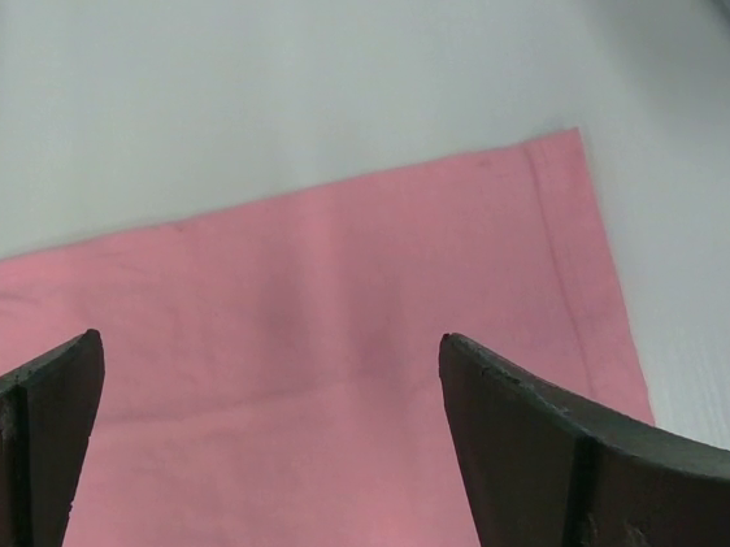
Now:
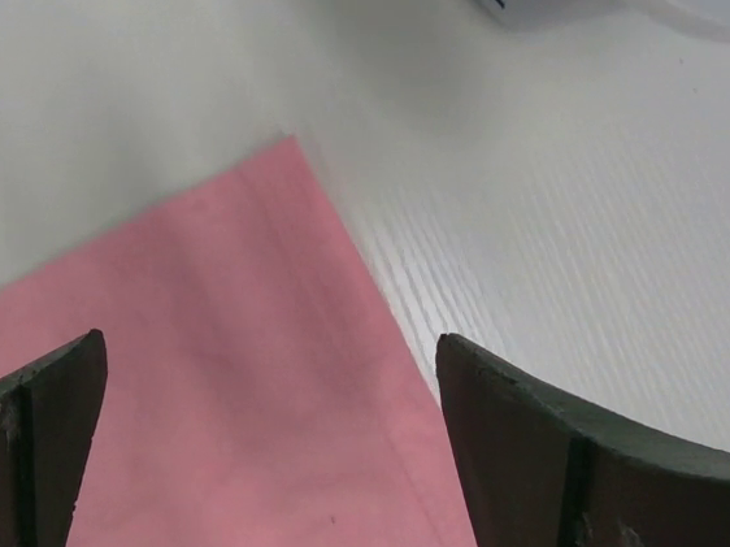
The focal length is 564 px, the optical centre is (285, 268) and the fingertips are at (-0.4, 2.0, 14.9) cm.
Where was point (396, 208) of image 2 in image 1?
[665, 218]
